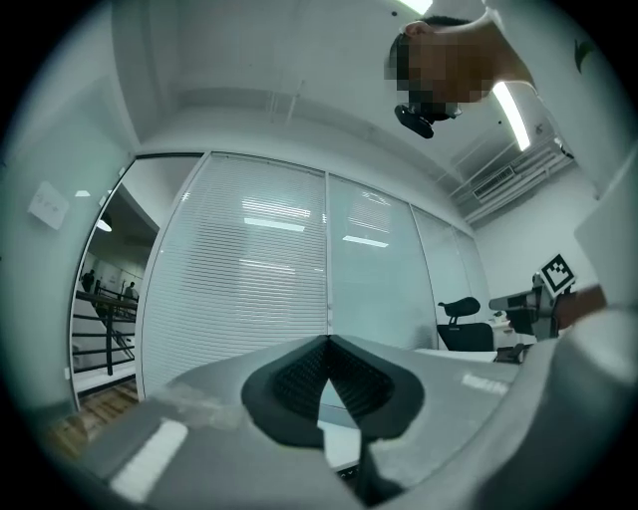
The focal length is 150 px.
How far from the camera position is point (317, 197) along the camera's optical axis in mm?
1165

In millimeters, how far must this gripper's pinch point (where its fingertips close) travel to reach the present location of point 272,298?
759

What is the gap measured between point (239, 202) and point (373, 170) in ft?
4.856

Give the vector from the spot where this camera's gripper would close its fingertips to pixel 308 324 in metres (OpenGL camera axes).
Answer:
(-0.079, -0.330, -0.699)

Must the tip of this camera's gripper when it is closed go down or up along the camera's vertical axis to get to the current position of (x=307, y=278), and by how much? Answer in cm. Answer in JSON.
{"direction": "down", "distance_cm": 7.8}

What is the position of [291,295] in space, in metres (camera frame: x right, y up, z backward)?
(-0.168, -0.221, -0.836)

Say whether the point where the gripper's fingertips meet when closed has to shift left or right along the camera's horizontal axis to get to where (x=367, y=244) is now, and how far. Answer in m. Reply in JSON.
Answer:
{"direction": "right", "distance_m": 0.357}

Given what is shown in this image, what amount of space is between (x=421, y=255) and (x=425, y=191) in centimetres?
126.4

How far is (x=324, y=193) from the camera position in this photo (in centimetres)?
120.4

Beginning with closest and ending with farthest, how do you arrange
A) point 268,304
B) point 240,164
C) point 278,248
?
1. point 268,304
2. point 278,248
3. point 240,164

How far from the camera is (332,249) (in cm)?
103.0

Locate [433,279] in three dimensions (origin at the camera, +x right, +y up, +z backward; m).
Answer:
(1.135, -0.230, -1.312)

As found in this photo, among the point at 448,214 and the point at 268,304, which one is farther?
the point at 448,214

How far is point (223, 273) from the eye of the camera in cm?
74.8

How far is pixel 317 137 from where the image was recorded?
4.799 ft

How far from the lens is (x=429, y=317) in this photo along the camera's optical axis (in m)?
1.132

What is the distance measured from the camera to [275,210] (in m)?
0.998

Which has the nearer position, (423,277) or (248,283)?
(248,283)

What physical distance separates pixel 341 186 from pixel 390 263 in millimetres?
804

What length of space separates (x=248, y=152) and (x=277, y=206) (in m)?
0.622

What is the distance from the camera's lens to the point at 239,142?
108.5 centimetres

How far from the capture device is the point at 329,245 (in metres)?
1.030

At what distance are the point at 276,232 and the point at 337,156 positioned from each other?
1135mm

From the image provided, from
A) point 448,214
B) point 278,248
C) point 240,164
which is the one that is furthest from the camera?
point 448,214

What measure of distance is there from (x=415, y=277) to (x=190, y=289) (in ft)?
5.419

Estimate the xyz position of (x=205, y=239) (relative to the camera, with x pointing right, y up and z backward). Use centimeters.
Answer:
(-68.9, 10.4, -77.1)
